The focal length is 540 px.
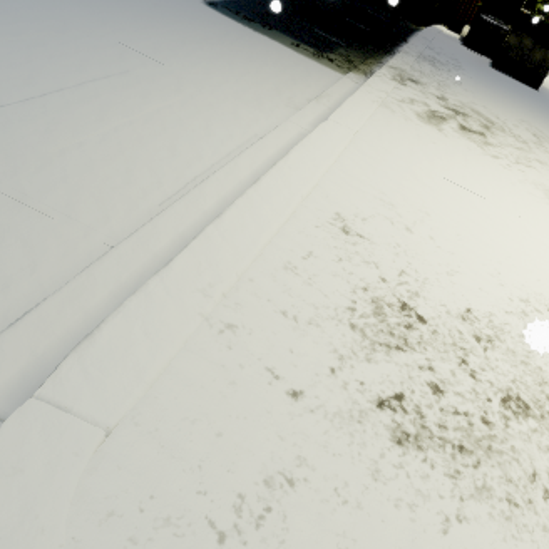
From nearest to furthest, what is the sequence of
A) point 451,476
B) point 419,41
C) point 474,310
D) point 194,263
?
point 451,476 < point 194,263 < point 474,310 < point 419,41

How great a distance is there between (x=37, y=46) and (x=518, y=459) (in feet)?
17.4

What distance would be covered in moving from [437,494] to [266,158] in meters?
3.36

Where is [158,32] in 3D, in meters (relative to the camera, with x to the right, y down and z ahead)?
(-1.34, -2.90, 6.76)

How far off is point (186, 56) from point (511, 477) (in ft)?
18.8

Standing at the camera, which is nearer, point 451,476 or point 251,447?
point 251,447

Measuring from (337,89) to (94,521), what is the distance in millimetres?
6479

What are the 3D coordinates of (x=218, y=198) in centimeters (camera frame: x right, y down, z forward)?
(-38, -56, 408)

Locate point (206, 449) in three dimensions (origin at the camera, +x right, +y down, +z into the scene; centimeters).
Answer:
(-25, 70, 219)

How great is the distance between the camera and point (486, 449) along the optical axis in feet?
8.57

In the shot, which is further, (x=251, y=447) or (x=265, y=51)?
(x=265, y=51)

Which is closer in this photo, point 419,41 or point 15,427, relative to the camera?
point 15,427

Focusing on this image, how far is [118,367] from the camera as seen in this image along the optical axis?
2.35 meters

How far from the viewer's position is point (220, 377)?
249 cm

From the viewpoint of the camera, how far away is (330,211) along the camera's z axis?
4.10 m

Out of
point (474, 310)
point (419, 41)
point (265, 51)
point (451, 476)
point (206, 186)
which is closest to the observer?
point (451, 476)

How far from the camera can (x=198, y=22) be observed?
7.68 meters

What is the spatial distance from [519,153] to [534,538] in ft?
20.8

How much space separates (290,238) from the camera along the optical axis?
3.60 metres

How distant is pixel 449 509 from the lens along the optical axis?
228cm

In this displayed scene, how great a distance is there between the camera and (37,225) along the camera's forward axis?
3381mm

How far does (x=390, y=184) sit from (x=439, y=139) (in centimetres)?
209

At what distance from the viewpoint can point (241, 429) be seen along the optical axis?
2313 mm
